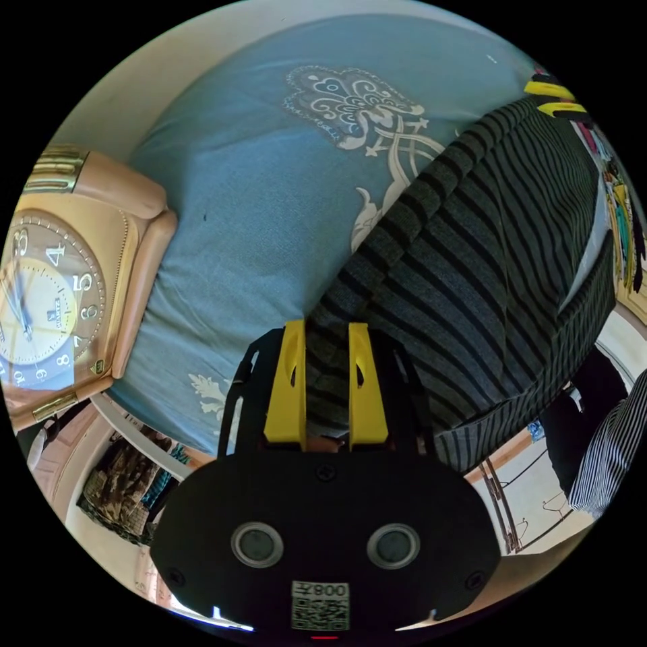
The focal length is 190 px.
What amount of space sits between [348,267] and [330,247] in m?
0.028

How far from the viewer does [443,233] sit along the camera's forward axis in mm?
137

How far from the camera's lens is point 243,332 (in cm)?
21.1

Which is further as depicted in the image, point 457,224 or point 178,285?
point 178,285

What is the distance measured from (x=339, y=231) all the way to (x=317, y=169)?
2.59 inches

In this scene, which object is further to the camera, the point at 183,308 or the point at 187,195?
the point at 183,308

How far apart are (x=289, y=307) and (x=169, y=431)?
42.6cm

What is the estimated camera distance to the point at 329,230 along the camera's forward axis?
0.544 feet

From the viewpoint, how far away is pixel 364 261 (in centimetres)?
16.3

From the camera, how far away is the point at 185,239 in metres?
0.166

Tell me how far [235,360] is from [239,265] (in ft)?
0.389

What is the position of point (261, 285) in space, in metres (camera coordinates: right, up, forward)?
(-0.068, 0.045, 0.189)

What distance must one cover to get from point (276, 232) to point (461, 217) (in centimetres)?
17.7

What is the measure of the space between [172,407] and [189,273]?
28.2cm

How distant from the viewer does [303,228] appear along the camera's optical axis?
16.5cm

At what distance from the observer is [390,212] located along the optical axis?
150mm

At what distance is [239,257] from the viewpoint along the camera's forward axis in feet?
0.580

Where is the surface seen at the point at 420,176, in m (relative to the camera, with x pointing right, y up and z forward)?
(0.090, 0.145, 0.133)

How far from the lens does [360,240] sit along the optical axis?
0.557 ft

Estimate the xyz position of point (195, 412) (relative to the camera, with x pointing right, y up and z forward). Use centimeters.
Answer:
(-24.5, -15.4, 28.2)
